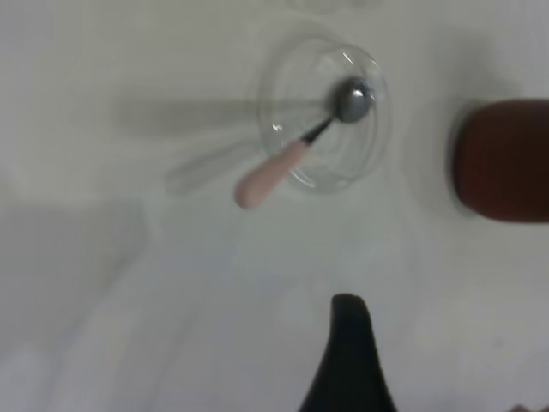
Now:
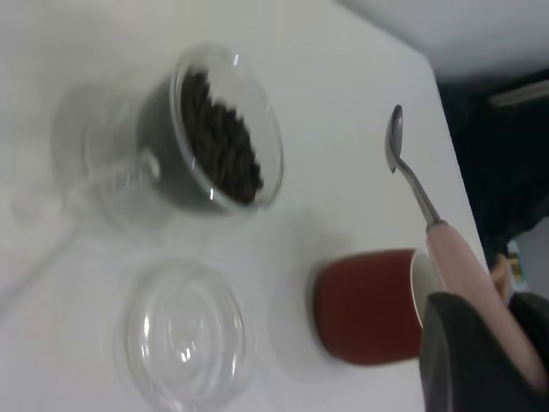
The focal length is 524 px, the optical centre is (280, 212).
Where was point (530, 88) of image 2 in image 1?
out of view
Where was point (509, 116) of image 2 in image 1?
out of view
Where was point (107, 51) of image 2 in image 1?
out of view
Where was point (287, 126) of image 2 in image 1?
out of view
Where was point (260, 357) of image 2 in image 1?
[387, 172]
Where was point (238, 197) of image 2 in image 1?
out of view
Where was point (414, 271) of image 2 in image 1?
out of view
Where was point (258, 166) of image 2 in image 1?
out of view
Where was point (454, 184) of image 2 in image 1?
out of view
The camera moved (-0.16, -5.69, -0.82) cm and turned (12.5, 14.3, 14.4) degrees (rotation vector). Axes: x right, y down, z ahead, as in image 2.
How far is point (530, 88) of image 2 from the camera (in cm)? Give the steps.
Match in image 1: out of view, so can't triangulate
Estimated depth ≈ 123.3 cm
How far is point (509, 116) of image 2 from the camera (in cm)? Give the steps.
Match in image 1: out of view, so can't triangulate
Estimated depth ≈ 122.3 cm
